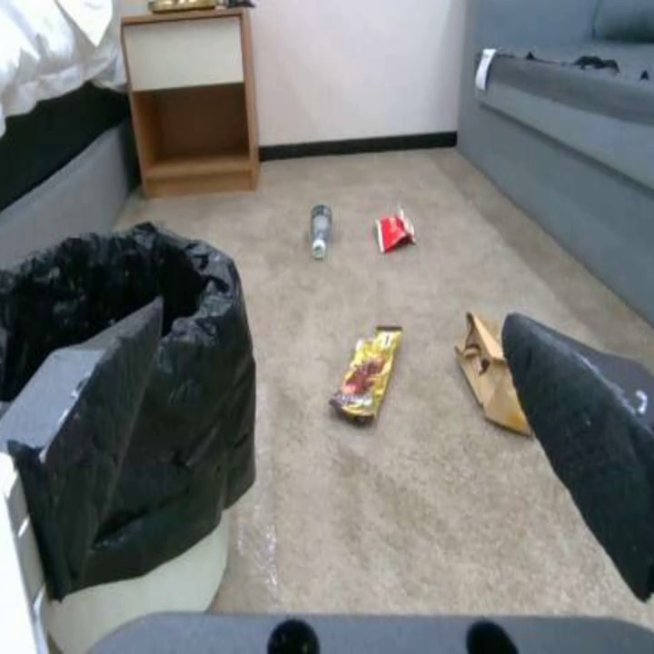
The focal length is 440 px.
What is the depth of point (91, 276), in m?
0.508
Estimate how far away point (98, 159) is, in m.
1.290
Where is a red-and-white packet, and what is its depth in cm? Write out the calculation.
Pixel: (393, 230)
Endpoints: (376, 235), (411, 223)
Span in pixels = sqrt((411 - 376)^2 + (235 - 223)^2) = 37 px
Physical span ≈ 9.3 cm
Distance = focal length * physical span / span in pixels = 440 * 9.3 / 37 = 110.6 cm
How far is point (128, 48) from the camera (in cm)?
138.1
